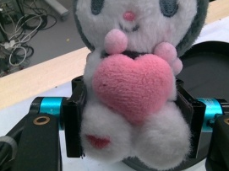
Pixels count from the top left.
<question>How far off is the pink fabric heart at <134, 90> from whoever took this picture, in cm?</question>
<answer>5.5 cm</answer>
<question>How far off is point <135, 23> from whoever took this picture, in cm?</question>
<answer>6.2 cm</answer>
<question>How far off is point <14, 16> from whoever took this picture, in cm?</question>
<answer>135.7 cm</answer>
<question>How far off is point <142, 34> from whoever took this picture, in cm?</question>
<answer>6.2 cm</answer>
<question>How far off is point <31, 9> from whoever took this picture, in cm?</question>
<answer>148.6 cm</answer>
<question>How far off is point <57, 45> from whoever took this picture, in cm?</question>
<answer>127.5 cm</answer>
